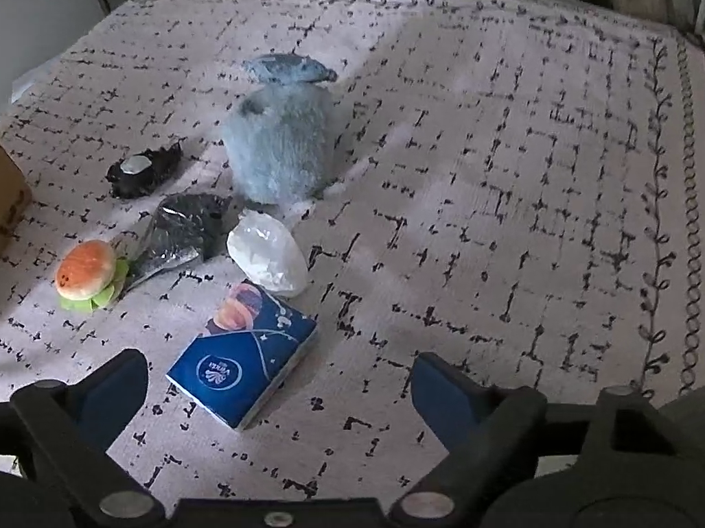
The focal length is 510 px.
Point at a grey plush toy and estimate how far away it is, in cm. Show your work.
Pixel: (277, 140)
Endpoints: (224, 144), (332, 142)
Apparent size = √((332 - 224)² + (144 - 142)²) = 108 px
Actual size ≈ 7.1 cm
Distance from the camera = focal length · actual size / apparent size = 510 · 7.1 / 108 = 33.5 cm
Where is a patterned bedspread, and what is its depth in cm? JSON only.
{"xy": [537, 205], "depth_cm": 30.4}
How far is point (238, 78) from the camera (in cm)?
48.9
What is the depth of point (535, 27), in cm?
41.1
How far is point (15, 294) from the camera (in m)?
0.390
